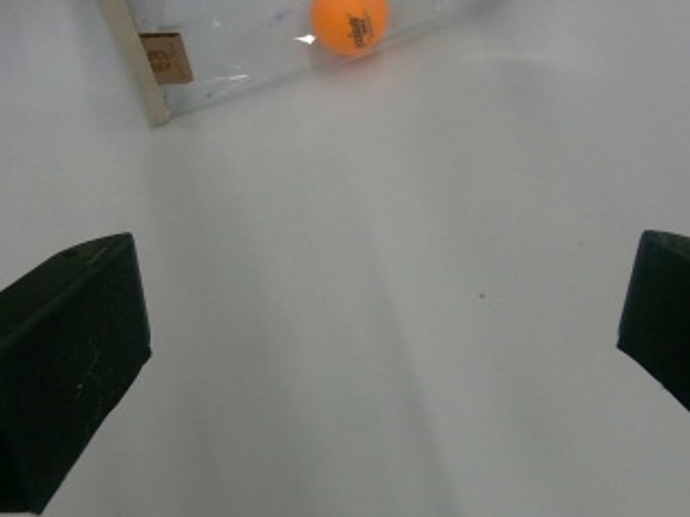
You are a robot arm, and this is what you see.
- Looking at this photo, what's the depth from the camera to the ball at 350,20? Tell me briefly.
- From the lens, the ball at 350,20 is about 24.7cm away.
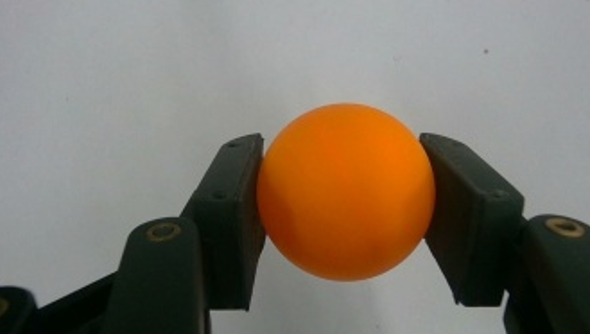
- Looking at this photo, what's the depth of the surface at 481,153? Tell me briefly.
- From the lens, the surface at 481,153 is about 19.7cm away.
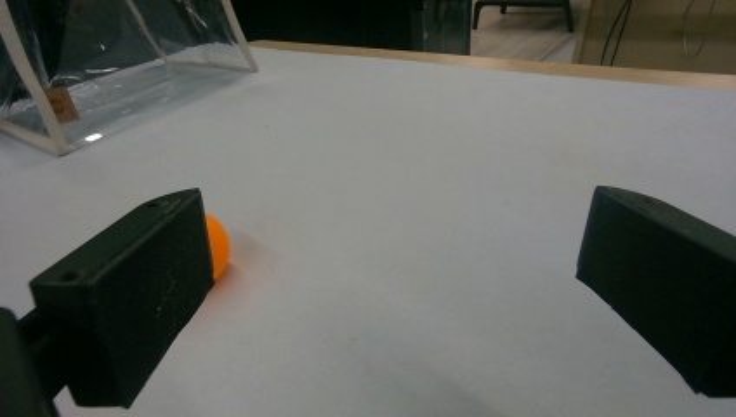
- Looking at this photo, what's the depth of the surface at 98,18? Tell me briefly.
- From the lens, the surface at 98,18 is about 50.7cm away.
